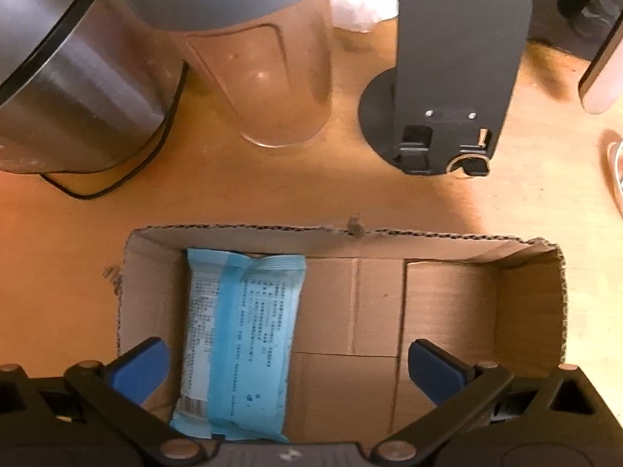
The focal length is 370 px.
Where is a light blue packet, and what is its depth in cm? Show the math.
Position in the image: (239, 340)
Edge pixels: (184, 340), (291, 350)
Size in the image = sqrt((291 - 184)^2 + (350 - 340)^2) = 107 px
Physical size: about 6.6 cm
Distance from the camera = focal length * physical size / size in the image = 370 * 6.6 / 107 = 22.8 cm
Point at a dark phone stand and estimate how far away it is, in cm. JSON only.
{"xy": [453, 82], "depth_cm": 15.6}
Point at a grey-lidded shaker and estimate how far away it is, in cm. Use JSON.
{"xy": [260, 41], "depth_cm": 12.6}
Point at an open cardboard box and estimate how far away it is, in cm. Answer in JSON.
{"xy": [449, 305], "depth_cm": 22.1}
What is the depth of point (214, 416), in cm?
20.6
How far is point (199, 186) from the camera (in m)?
0.260
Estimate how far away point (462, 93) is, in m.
0.161
